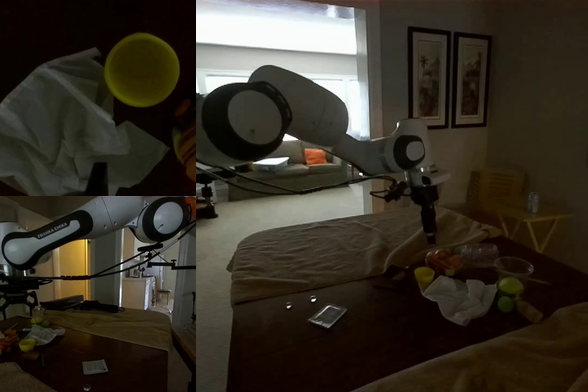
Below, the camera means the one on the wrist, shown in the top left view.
the yellow cup at (141, 70) depth from viewpoint - 26.0 cm
the yellow cup at (141, 70) width estimate - 5.9 cm
